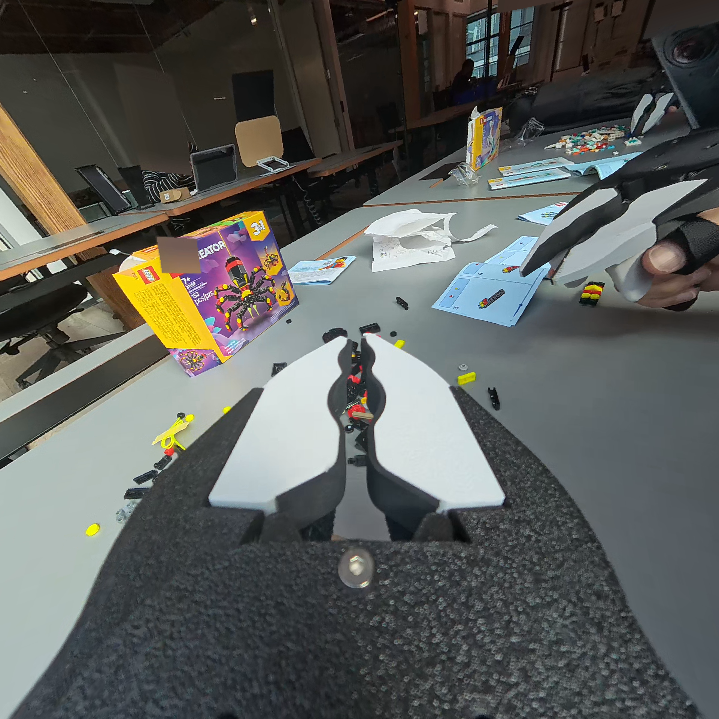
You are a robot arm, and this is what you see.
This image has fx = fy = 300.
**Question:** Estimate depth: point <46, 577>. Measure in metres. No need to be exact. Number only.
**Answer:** 0.21

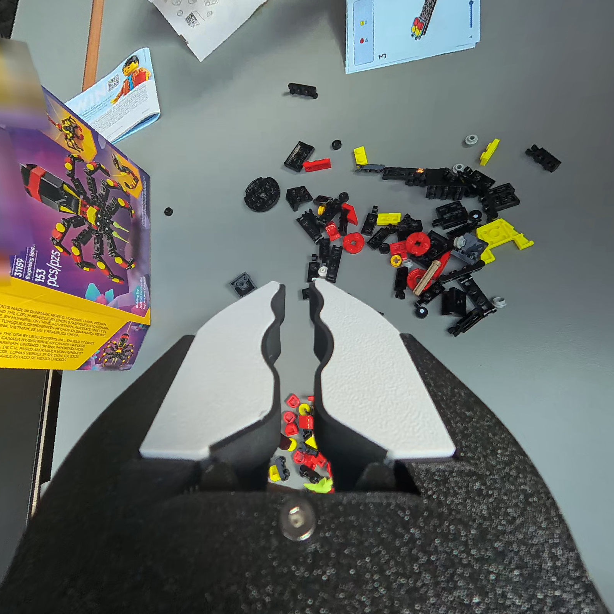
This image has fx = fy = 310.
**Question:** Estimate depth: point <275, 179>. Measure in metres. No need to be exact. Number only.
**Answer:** 0.27

